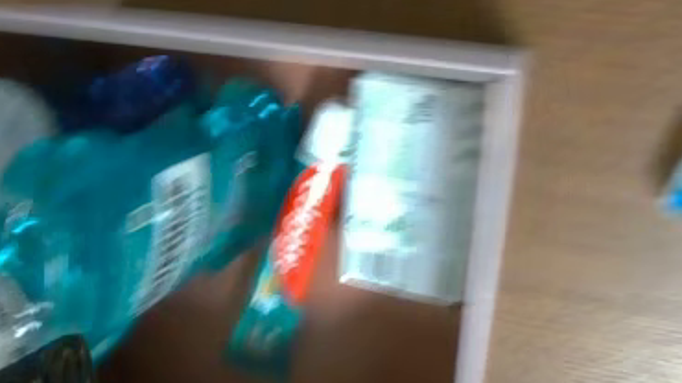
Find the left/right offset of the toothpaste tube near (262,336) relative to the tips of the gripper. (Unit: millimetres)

Roughly 57 millimetres left for the toothpaste tube near (262,336).

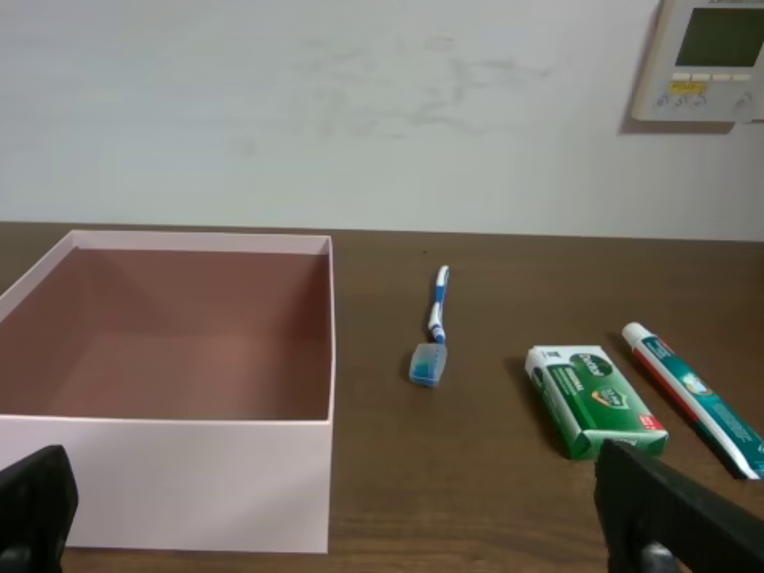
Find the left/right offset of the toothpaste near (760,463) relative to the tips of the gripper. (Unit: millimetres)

Roughly 262 millimetres right for the toothpaste near (760,463).

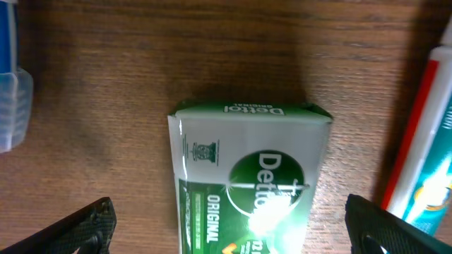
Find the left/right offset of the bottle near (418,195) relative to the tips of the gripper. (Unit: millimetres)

Roughly 83 millimetres right for the bottle near (418,195).

